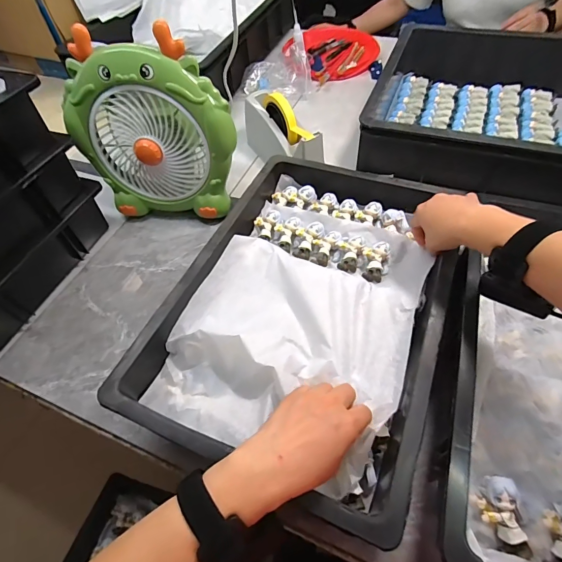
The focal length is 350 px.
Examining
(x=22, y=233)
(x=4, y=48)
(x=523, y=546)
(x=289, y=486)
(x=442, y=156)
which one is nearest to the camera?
(x=289, y=486)

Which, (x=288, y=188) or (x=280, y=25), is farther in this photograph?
(x=280, y=25)

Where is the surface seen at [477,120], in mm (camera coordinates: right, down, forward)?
(383, -312, 690)

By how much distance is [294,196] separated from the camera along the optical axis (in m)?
0.567

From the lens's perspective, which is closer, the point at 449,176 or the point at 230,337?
the point at 230,337

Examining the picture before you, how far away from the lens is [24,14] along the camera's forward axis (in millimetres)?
809

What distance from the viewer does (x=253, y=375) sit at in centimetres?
38.7

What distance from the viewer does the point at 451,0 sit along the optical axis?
0.972 meters

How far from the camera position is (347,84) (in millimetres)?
841

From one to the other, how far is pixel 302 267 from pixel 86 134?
37.8 cm

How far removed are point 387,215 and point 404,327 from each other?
197 millimetres

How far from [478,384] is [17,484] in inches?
80.48

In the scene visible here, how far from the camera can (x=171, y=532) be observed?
238 mm

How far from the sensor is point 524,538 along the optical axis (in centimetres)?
31.2

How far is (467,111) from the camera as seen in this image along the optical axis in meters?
0.711

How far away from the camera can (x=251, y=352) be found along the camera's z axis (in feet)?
1.275

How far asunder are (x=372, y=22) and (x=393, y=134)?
0.871 metres

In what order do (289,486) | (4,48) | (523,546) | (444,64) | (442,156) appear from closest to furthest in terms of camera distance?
(289,486) < (523,546) < (442,156) < (444,64) < (4,48)

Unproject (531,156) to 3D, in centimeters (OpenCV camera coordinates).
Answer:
(36.2, -18.0, 51.2)

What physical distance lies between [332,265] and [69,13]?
87.9cm

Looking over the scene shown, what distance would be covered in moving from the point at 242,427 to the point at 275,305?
0.501 ft

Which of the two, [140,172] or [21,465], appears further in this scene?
[21,465]

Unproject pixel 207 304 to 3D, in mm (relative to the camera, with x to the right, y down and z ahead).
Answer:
(-94, 30, 454)
